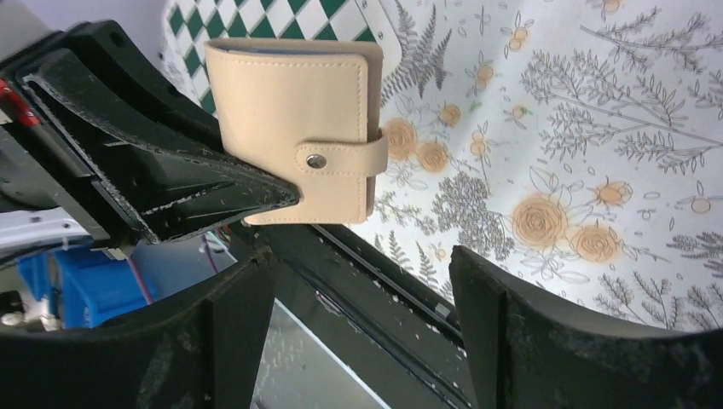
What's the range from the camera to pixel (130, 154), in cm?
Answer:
approx. 17.7 cm
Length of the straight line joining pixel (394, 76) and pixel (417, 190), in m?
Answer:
approx. 0.111 m
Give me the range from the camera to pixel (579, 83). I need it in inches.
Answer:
approx. 10.3 in
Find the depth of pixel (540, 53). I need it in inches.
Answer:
approx. 10.8 in
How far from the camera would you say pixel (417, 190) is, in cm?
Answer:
approx. 35.4 cm
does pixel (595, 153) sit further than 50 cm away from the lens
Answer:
no
